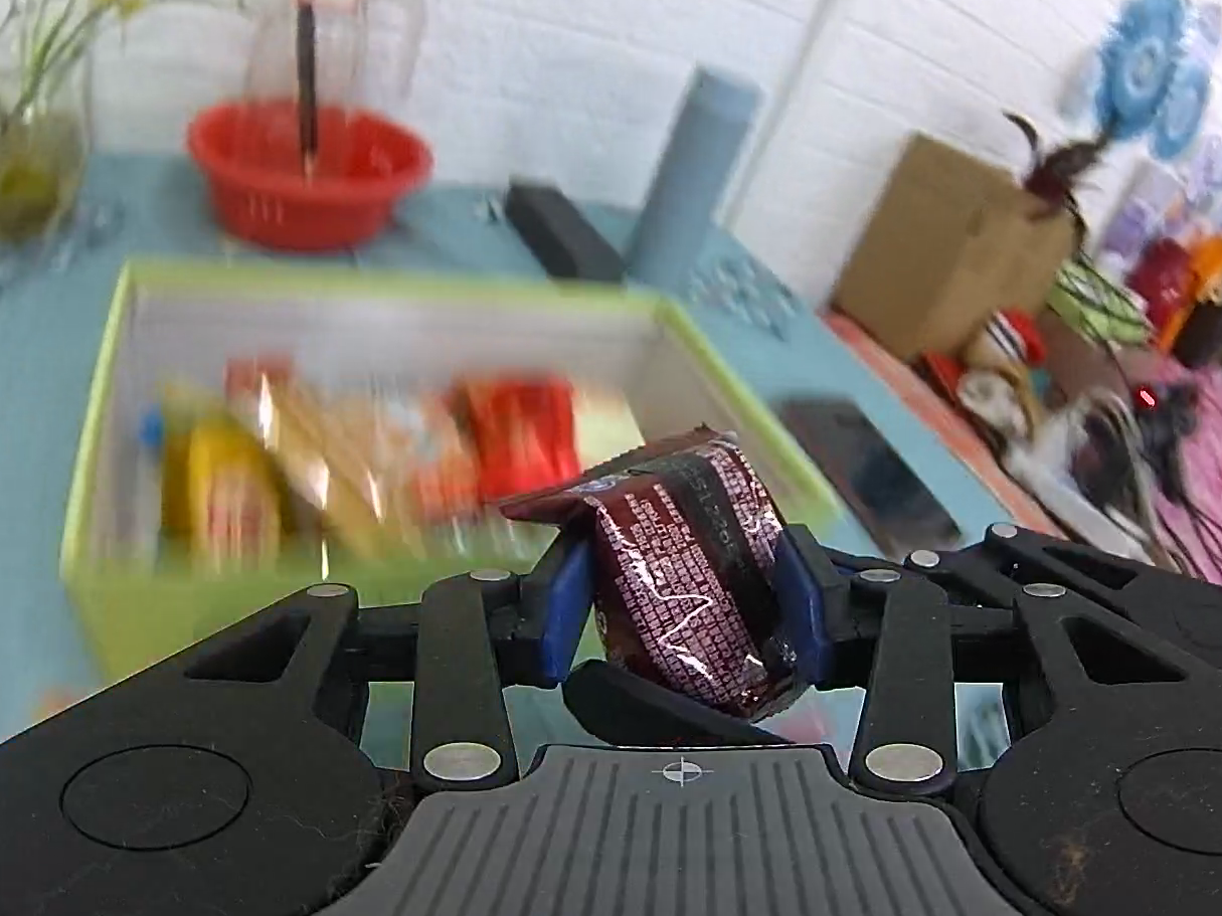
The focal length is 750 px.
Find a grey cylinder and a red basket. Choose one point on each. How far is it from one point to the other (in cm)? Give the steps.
Grey cylinder: at (717, 112), depth ~ 55.6 cm
Red basket: at (371, 162), depth ~ 54.7 cm
Difference across the image ~ 27.8 cm
Depth difference = 55.6 - 54.7 = 0.9 cm
Total distance = sqrt(difference across the image**2 + depth difference**2) = sqrt(27.8**2 + 0.9**2) = 27.8 cm
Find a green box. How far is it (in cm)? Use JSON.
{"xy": [349, 325], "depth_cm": 31.8}
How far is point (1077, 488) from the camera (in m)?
0.758
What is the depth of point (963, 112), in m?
0.898
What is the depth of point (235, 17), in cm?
46.2
